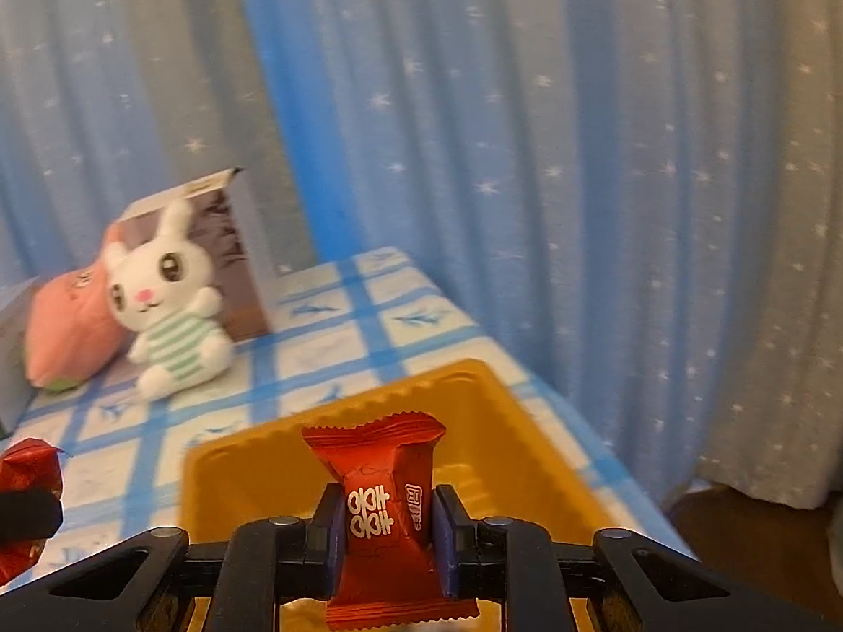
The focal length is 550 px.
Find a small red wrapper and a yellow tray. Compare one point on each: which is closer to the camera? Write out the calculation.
Small red wrapper: pixel (383, 460), depth ≈ 13.6 cm
Yellow tray: pixel (499, 463), depth ≈ 32.5 cm
Compare the depths: 13.6 < 32.5
Closer to the camera: small red wrapper
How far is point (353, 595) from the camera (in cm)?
12.9
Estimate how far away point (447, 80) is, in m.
0.650
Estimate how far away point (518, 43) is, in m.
0.601
